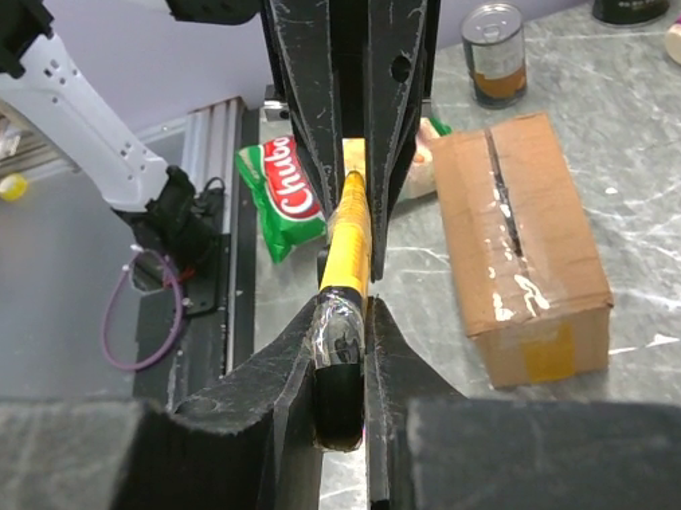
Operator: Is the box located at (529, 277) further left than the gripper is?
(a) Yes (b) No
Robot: b
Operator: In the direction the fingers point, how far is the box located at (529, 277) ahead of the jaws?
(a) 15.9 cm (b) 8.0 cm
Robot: a
